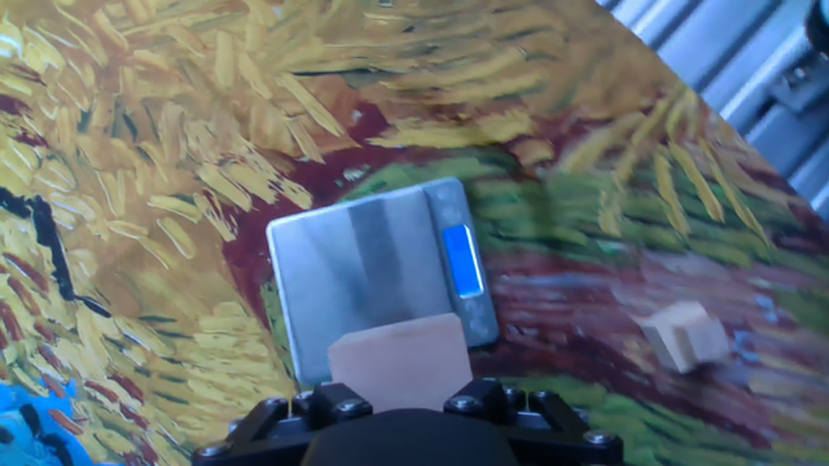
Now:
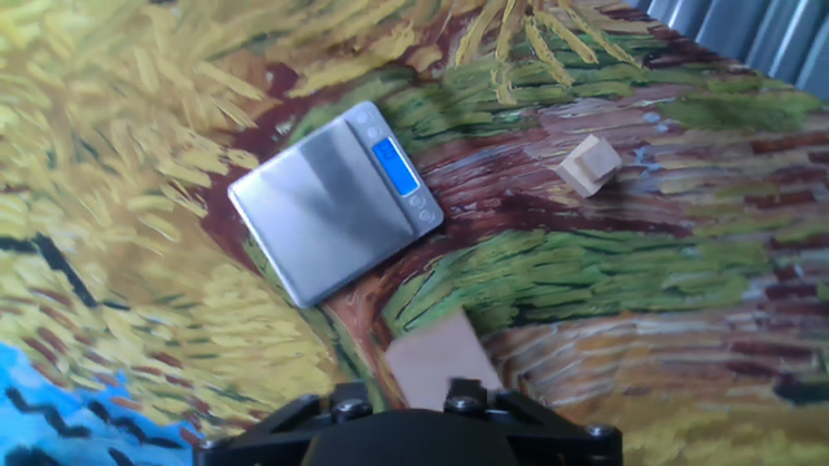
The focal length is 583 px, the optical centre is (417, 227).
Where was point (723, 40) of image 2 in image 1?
out of view
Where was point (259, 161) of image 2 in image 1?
[313, 202]
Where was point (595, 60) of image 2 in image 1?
[720, 217]
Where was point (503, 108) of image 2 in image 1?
[603, 234]
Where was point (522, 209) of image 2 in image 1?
[589, 355]
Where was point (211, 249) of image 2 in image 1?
[224, 280]
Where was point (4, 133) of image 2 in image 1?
[42, 76]
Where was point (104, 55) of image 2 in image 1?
[183, 29]
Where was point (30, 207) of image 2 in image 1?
[40, 165]
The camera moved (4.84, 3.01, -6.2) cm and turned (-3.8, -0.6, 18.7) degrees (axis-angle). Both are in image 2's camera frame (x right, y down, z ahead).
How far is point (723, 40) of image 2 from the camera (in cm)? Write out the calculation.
In image 1: out of view, so can't triangulate
Estimated depth ≈ 42.3 cm
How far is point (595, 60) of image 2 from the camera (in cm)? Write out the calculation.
In image 1: (720, 217)
Lens distortion: small
With the camera's turn undone = (720, 217) rotated by (3.8, 0.6, -18.7) degrees = (705, 80)
Shift in x = 705 - 595 = 110 px
Pixels from centre = 705 - 417 = 288 px
Depth = (focal length × move right - pixels from centre × move ahead) / shift = (583 × 4.84 - 288 × (-6.2)) / 110 = (2821.72 - (-1785.6)) / 110 = 4607.32 / 110 = 41.9 cm
